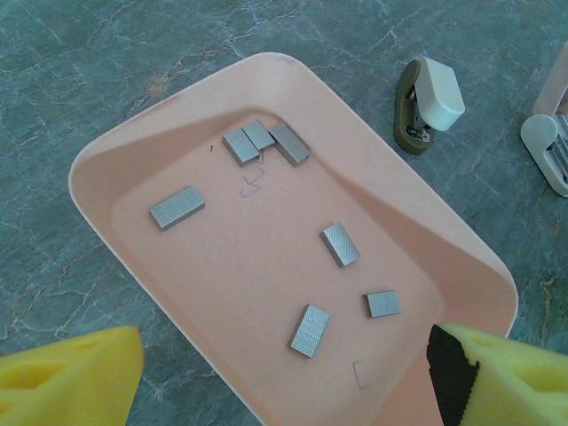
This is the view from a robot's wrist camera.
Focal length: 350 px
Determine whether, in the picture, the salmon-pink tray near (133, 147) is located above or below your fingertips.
The salmon-pink tray near (133, 147) appears above the fingertips in the picture.
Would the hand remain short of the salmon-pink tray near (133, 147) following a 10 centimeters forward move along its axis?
Nope
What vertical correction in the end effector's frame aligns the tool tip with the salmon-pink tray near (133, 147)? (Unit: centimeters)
Move the gripper 3.0 centimeters up.
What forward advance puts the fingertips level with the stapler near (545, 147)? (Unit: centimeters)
Roughly 19.2 centimeters.
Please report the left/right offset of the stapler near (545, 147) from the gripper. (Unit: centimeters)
19.7 centimeters right, more or less.
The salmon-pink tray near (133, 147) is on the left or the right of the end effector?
The salmon-pink tray near (133, 147)? left.
